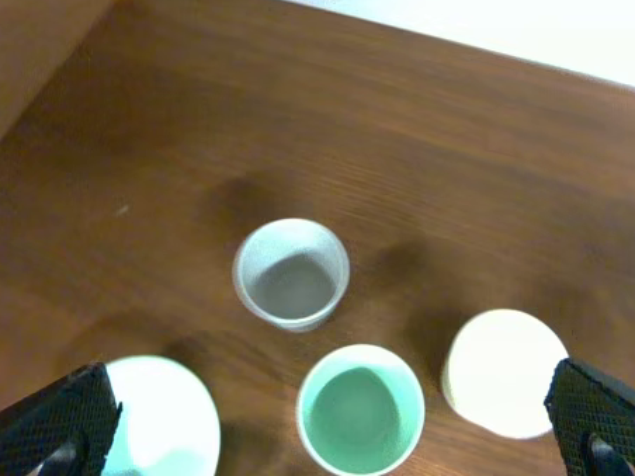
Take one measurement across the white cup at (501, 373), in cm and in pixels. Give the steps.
Physical span ≈ 7.7 cm
Edges: (490, 429), (515, 311)
Span in the image = √((515 - 490)² + (429 - 311)²) = 121 px
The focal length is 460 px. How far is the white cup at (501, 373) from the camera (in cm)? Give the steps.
Distance = focal length × physical span / span in the image = 460 × 7.7 / 121 = 29.3 cm
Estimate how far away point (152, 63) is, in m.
0.526
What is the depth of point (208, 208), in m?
0.442
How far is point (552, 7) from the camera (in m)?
0.459
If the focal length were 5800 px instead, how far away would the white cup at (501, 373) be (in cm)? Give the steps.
Distance = focal length × physical span / span in the image = 5800 × 7.7 / 121 = 369.1 cm
